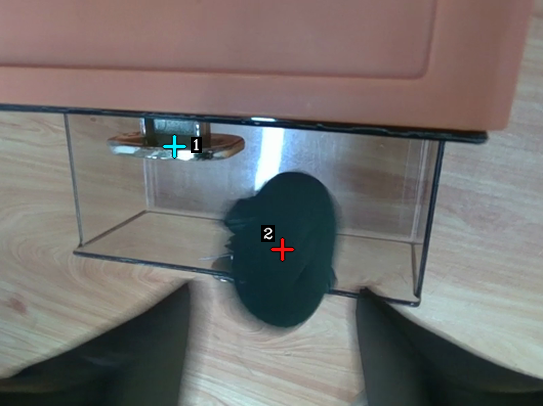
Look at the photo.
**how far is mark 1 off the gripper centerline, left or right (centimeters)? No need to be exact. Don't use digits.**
left: three centimetres

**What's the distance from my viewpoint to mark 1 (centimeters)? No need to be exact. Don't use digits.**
twelve centimetres

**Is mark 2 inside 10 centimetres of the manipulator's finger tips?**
yep

